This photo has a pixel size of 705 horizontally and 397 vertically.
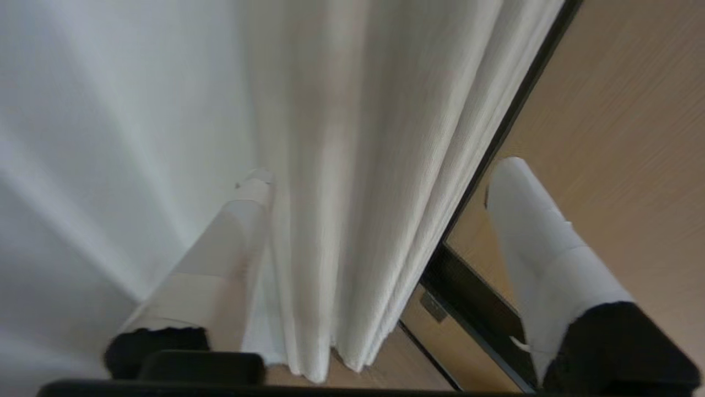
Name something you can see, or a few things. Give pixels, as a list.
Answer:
- tan wood-grain panel [623,110]
- curtain [357,193]
- dark frame strip [511,118]

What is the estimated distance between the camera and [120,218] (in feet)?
1.256

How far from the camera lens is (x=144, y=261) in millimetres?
440
